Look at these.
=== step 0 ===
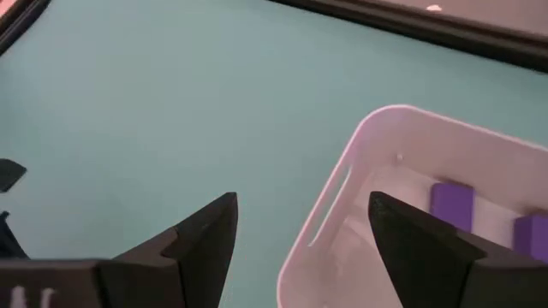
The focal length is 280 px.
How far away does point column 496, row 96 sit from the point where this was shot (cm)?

22.7

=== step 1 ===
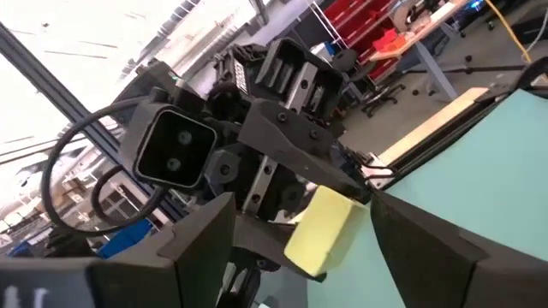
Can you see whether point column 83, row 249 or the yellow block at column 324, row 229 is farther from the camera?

point column 83, row 249

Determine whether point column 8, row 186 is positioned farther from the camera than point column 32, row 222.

yes

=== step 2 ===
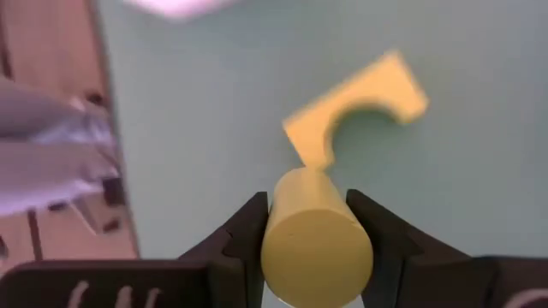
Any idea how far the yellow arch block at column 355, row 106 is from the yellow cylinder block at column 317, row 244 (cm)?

8.6

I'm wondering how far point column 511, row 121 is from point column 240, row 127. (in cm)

14.8

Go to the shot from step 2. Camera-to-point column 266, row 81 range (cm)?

17.8

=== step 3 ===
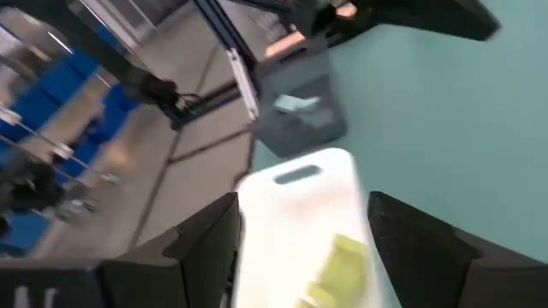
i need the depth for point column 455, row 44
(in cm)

40.5

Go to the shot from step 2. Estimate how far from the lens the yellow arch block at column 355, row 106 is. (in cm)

13.7

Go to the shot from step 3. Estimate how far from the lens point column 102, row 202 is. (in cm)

239.6

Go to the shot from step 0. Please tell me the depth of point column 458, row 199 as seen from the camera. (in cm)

19.5

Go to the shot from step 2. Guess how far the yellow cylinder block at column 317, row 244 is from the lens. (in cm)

7.1

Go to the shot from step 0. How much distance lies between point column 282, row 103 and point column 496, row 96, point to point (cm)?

18.4

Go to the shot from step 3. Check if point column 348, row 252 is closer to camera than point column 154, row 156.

yes

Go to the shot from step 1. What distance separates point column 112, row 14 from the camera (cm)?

318.9

